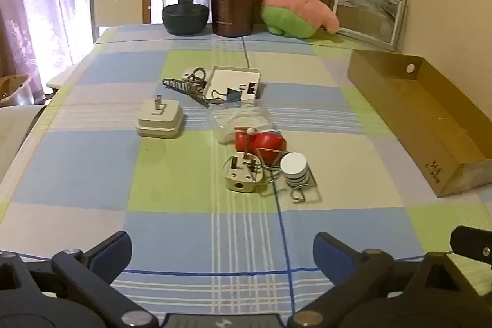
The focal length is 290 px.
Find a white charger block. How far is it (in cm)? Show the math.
Position in the image: (161, 118)
Endpoints: (158, 138), (161, 98)
Span in pixels = sqrt((161 - 158)^2 + (138 - 98)^2) = 40 px
Physical span ≈ 5.9 cm
Depth = focal length * physical span / span in pixels = 290 * 5.9 / 40 = 42.8 cm
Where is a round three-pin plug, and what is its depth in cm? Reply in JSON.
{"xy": [244, 173], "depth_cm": 34.1}
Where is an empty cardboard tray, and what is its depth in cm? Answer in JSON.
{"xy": [465, 150], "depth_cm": 40.3}
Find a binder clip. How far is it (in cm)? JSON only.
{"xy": [234, 96], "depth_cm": 43.6}
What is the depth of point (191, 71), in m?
0.538
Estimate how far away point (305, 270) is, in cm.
27.2
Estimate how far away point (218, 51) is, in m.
0.627
